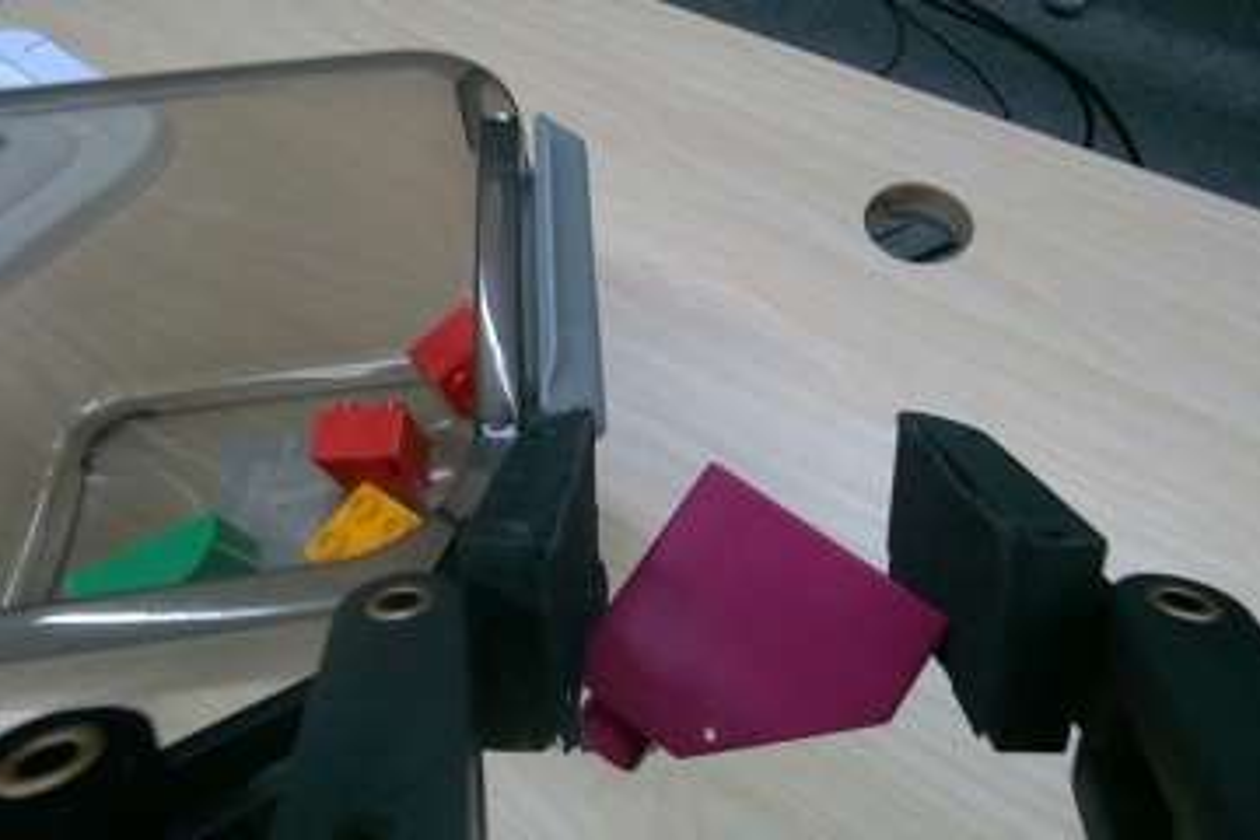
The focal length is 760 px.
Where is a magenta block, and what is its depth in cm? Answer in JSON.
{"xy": [761, 645], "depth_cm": 8.6}
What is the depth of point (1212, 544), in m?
0.275
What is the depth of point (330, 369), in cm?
32.1
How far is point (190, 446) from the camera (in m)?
0.307
